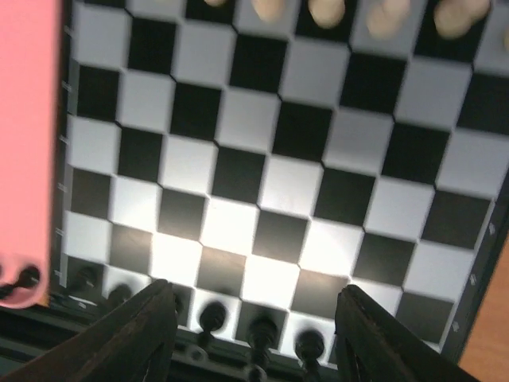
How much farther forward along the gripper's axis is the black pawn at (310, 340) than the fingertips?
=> 6.5 centimetres
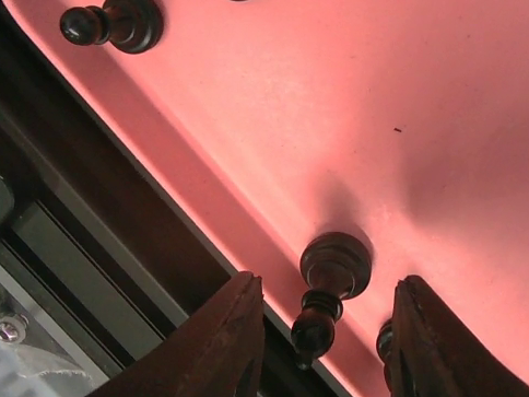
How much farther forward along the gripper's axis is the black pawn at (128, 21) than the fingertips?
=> 3.4 centimetres
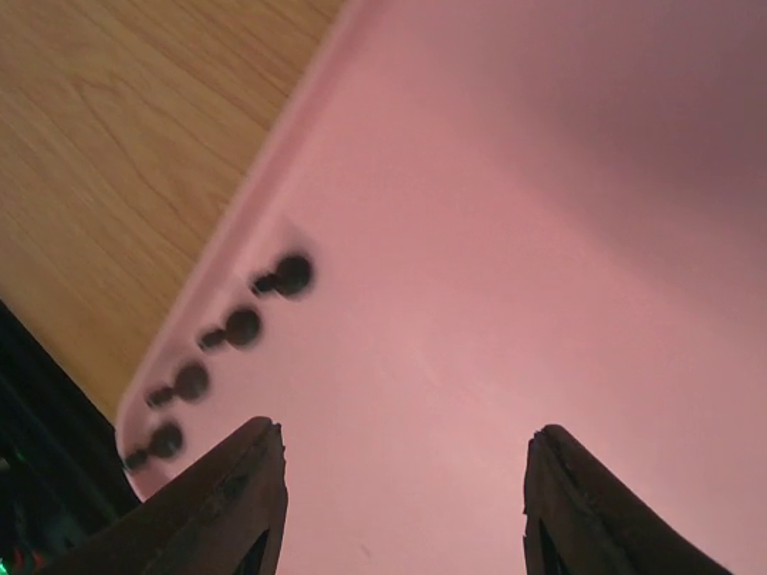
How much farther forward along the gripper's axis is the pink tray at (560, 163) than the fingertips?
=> 8.6 centimetres
